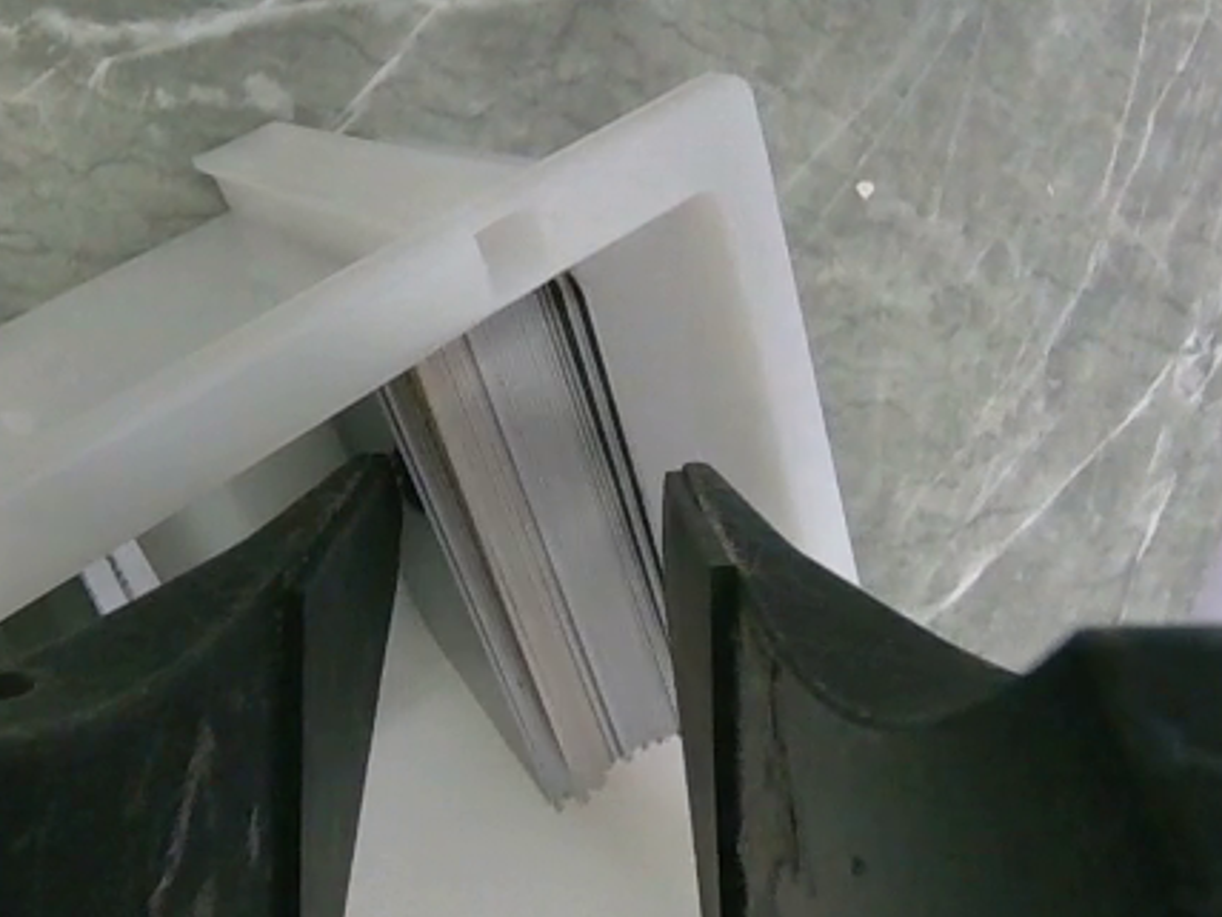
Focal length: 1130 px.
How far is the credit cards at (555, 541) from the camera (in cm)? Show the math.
Actual size ≈ 2.9 cm
Edge pixels: (456, 579), (643, 509)
Size in the image = √((643 - 456)² + (579 - 509)²) = 200 px
Depth = focal length · actual size / size in the image = 1130 · 2.9 / 200 = 16.4 cm
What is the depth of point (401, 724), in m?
0.202
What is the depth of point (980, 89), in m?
0.274
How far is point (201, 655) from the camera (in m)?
0.082
